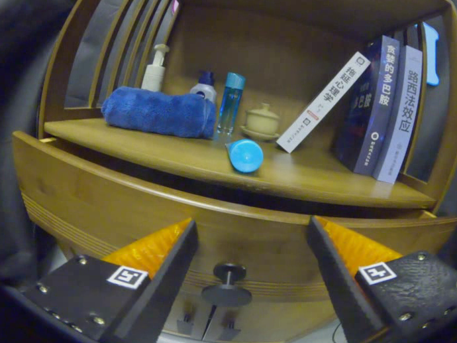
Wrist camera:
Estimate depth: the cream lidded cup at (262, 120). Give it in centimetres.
Estimated at 41.6 cm.
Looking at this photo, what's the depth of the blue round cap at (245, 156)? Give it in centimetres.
Looks like 20.1 cm.
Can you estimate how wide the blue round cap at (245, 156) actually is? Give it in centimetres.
3.1 cm or so.
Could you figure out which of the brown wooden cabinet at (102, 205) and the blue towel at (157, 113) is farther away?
The blue towel, I'd say.
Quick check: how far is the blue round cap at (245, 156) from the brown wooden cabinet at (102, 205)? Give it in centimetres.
I get 13.7 cm.
